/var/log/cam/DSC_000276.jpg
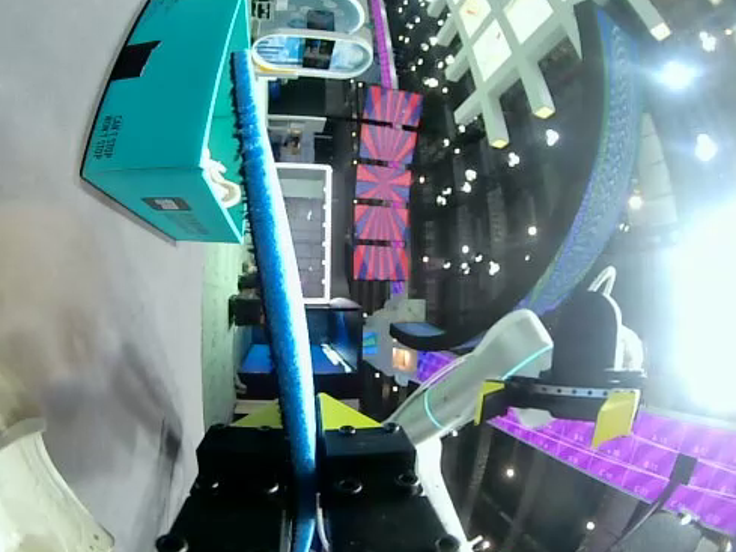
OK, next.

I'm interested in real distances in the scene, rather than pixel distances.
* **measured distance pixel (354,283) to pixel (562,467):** 18.2ft.
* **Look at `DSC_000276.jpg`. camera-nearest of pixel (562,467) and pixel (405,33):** Pixel (562,467).
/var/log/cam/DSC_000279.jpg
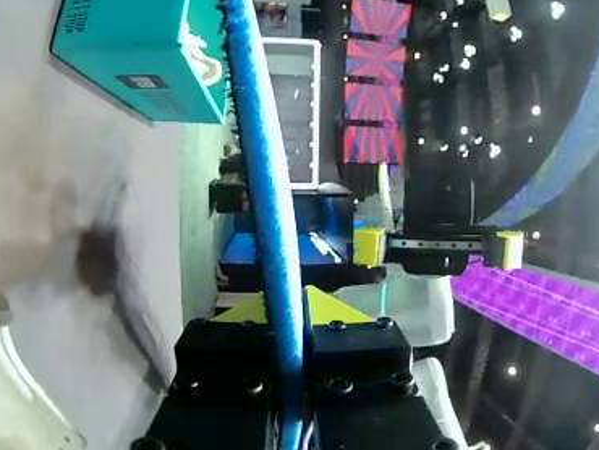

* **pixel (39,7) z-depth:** 0.6ft.
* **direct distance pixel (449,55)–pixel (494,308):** 15.5ft.
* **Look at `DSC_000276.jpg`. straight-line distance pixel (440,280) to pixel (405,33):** 20.7ft.
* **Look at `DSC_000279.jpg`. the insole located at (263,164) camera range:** 0.2ft.
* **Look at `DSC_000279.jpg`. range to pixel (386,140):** 22.2ft.
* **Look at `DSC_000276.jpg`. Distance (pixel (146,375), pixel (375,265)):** 22.0ft.
